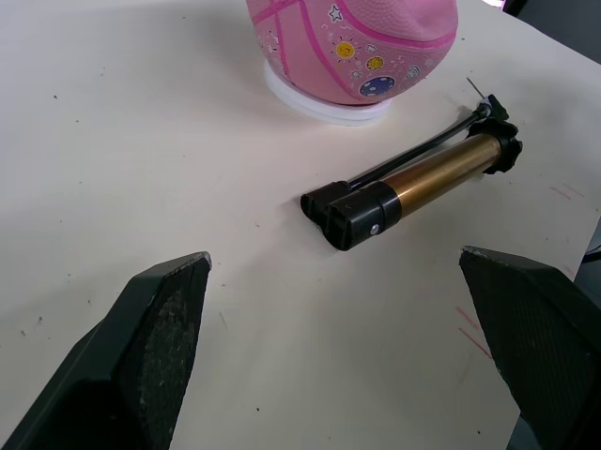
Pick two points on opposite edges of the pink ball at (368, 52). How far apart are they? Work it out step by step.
Real size ≈ 12.5 cm
Edge pixels: (263, 52), (446, 52)
Apparent size = 446 − 263 = 183 px
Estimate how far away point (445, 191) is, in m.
0.246
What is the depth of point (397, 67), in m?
0.239
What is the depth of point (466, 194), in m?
0.281
